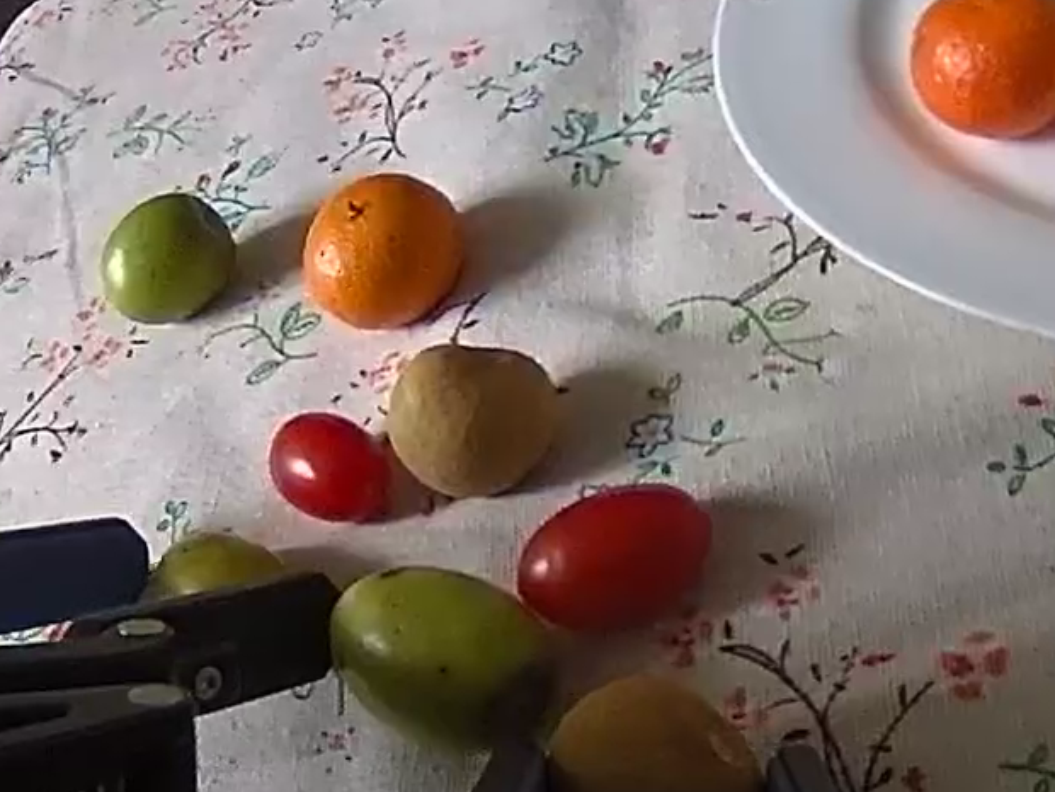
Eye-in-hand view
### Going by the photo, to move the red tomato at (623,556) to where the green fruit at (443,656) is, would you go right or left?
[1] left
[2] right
1

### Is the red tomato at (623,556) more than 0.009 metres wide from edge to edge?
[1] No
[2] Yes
2

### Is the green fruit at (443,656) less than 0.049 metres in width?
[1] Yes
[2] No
1

